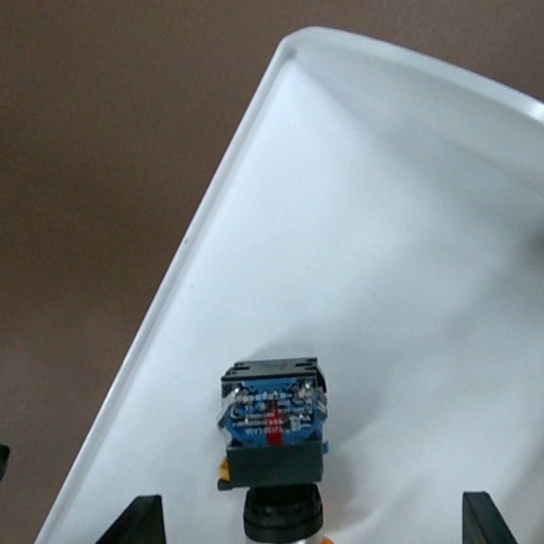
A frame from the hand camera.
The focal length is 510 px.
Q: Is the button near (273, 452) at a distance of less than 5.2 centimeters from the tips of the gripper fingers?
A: Yes.
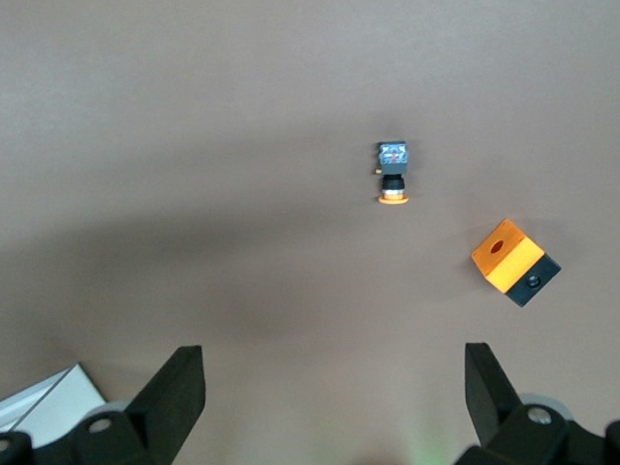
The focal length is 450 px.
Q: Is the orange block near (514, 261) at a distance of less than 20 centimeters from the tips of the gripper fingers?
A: No.
